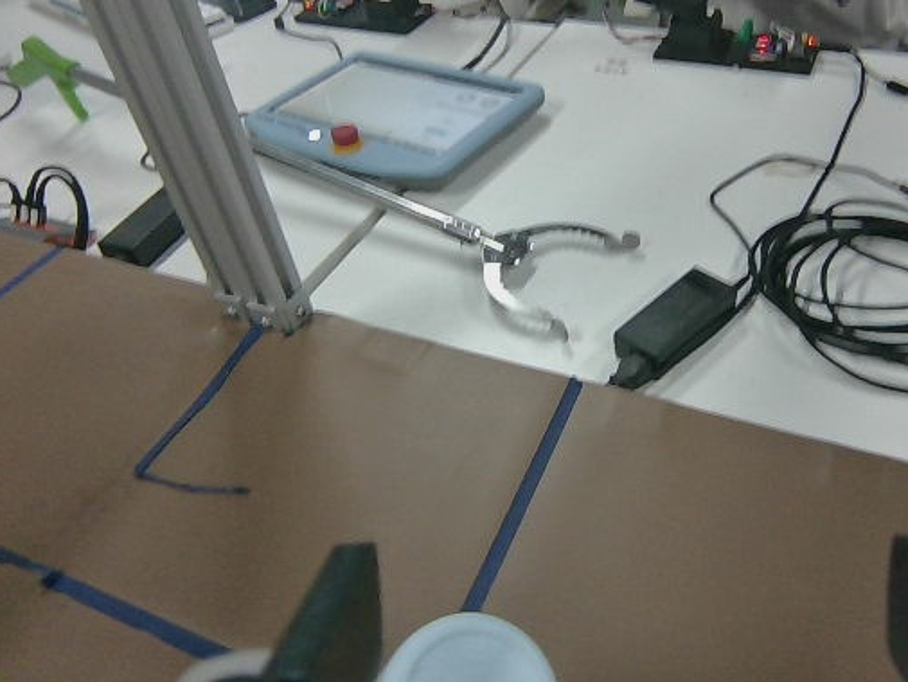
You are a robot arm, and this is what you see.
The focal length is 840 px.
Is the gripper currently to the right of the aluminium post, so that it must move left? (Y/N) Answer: Y.
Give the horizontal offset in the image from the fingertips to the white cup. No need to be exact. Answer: 4 cm left.
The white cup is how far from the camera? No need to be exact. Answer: 26 cm.
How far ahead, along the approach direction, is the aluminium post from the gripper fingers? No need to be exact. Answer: 35 cm.
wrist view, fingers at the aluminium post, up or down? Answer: Up.
